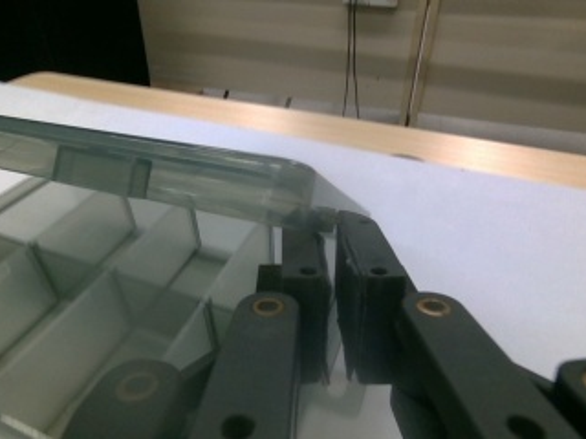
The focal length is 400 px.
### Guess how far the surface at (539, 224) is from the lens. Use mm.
261

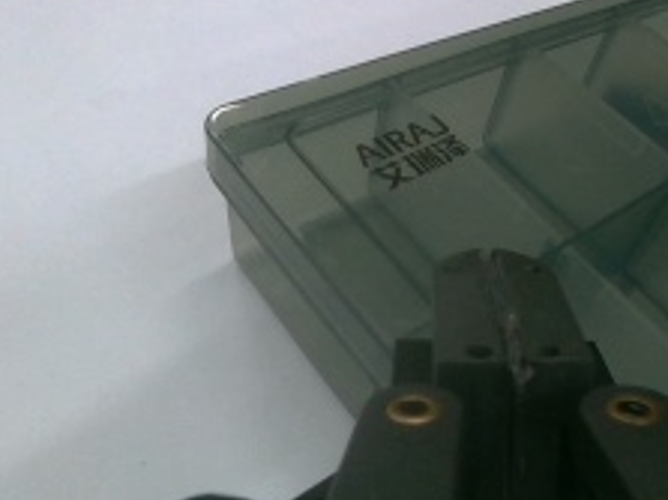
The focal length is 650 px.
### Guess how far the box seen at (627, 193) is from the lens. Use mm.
151

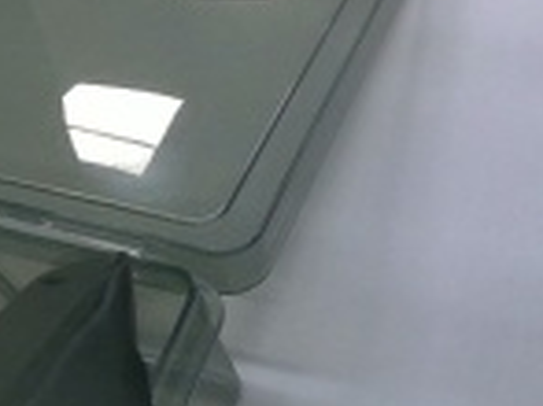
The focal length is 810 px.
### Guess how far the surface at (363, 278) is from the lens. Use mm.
166

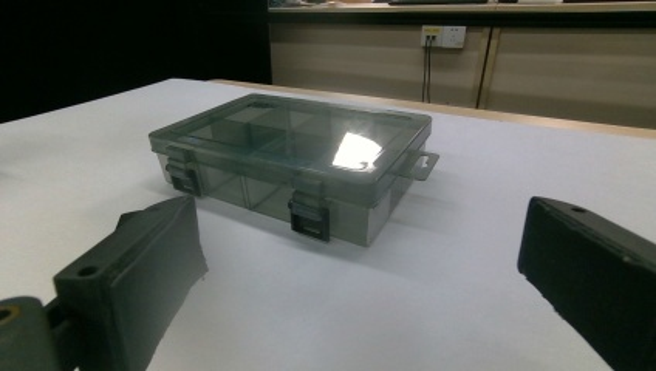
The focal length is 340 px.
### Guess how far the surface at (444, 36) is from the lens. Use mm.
1371

